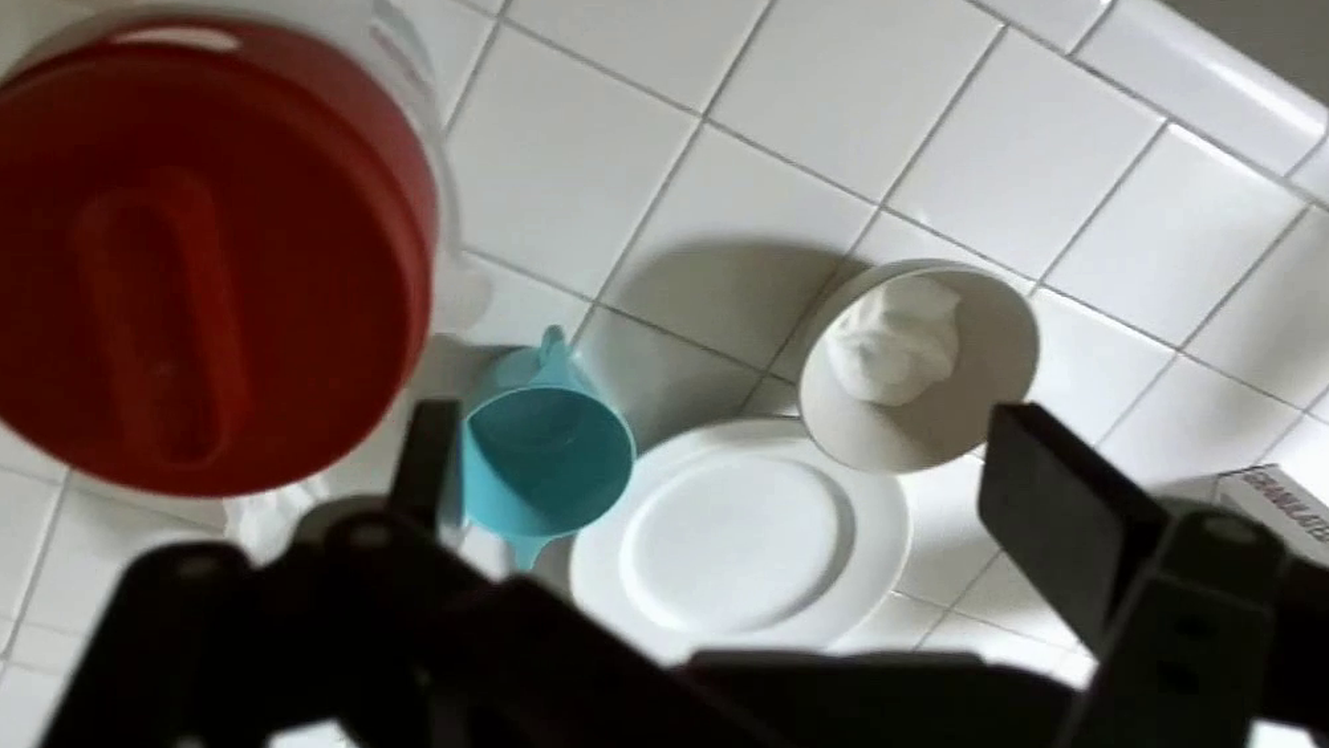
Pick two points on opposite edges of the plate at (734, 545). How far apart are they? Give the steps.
True size ≈ 20.8 cm
Opposite edges: (571, 551), (909, 525)
Size in the image = √((909 − 571)² + (551 − 525)²) = 339 px
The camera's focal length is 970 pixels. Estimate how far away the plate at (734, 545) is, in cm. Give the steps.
Distance = focal length × true size / size in the image = 970 × 20.8 / 339 = 59.5 cm
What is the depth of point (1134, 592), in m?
0.096
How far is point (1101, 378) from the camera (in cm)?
57.6
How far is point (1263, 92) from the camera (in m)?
0.493
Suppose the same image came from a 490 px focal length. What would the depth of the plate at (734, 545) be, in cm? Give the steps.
Distance = focal length × true size / size in the image = 490 × 20.8 / 339 = 30.1 cm
